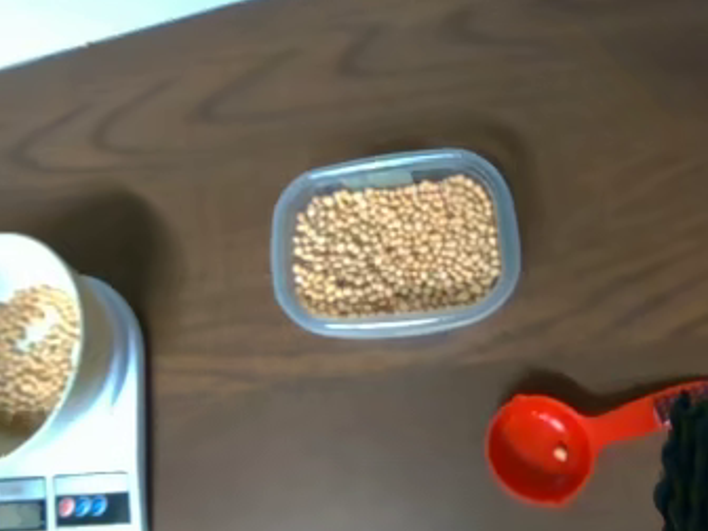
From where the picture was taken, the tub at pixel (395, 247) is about 477 mm away.
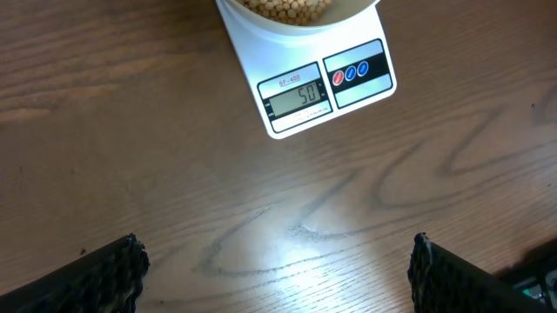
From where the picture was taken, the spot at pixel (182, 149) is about 299 mm away.
